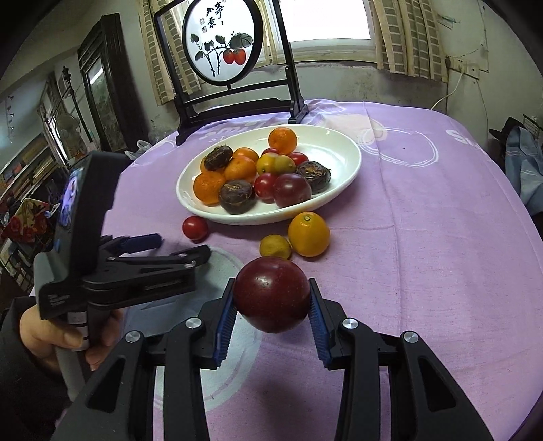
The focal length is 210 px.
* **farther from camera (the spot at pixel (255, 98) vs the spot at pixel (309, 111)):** The spot at pixel (255, 98).
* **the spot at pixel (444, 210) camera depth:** 0.181 m.
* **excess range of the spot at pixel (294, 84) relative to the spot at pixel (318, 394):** 0.286 m.
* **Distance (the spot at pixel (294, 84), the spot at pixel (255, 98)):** 0.771 m.
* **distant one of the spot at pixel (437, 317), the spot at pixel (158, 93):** The spot at pixel (158, 93).
